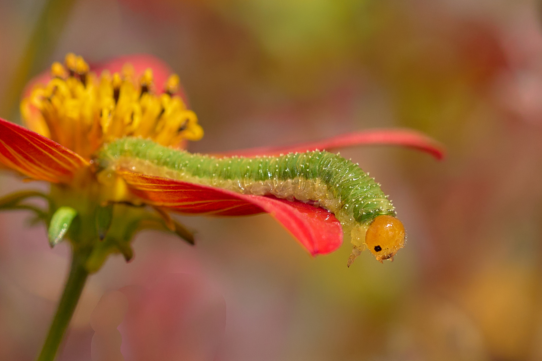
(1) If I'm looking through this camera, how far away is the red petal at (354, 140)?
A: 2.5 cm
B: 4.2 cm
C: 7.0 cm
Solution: B
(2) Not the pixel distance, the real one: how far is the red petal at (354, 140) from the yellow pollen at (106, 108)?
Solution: 1.4 cm
